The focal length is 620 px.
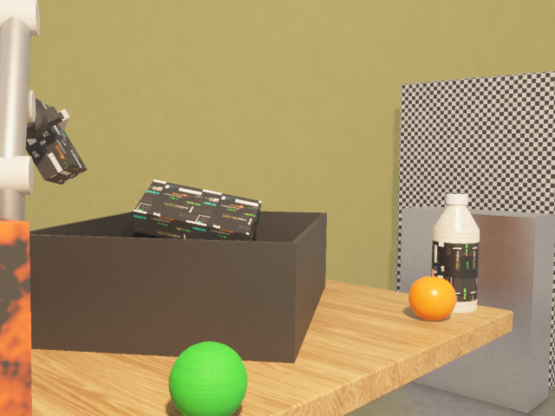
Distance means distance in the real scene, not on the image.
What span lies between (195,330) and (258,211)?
0.330 m

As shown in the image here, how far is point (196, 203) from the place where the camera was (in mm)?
912

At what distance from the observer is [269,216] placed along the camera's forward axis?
100.5 centimetres

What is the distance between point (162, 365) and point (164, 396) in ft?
0.270

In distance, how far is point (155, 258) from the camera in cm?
62.4

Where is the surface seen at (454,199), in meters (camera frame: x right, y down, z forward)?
(0.242, -0.011, 0.833)

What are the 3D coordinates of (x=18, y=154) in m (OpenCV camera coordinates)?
(-0.351, -0.072, 0.845)

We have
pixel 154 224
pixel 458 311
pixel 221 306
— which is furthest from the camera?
pixel 154 224

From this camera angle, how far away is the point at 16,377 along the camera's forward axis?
319 mm

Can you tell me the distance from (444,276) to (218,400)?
0.473 metres

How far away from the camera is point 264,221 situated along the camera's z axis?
3.303 feet

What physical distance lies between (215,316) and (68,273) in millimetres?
159

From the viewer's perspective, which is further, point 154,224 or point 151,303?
point 154,224

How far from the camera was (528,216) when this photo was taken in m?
2.614

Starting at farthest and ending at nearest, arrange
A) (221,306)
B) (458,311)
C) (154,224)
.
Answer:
(154,224), (458,311), (221,306)

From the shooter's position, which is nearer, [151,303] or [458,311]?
[151,303]

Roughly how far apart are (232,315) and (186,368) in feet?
0.548

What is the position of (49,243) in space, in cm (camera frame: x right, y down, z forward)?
(-23.4, 3.7, 64.1)

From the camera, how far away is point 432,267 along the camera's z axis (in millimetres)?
853

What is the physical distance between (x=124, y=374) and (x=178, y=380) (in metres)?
0.145

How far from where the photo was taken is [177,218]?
87.8 centimetres

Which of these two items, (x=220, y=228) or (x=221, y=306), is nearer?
(x=221, y=306)

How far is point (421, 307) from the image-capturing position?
0.766 metres
